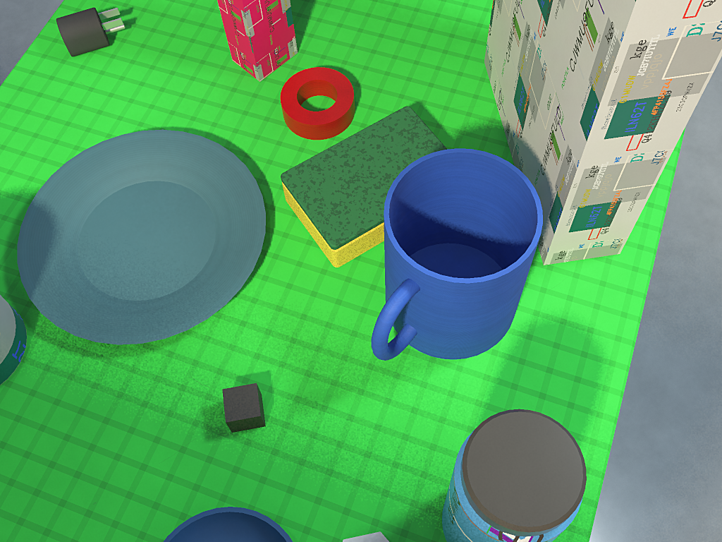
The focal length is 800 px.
If I'm looking through this camera, how far away is the mug at [455, 238]? (in meters) No need to be exact. Number only.

0.57

Is the spot at [410, 35] less than 2 metres away from where the picture was taken? (Y/N)

Y

Of the two, the jar at [515, 480] and the plate at [141, 237], which is closest to the camera?

jar

Measure the straight-line distance from the jar at [515, 480] to the spot at [410, 35]. (in meters) No need to be exact. Number only.

0.43

how about the spot at [80, 46], is it farther than 1 metre from the camera
(Y/N)

N

How far do you reckon the mug at [455, 238] is from the plate at [141, 237]? (in meters) No need to be exact. Number only.

0.23

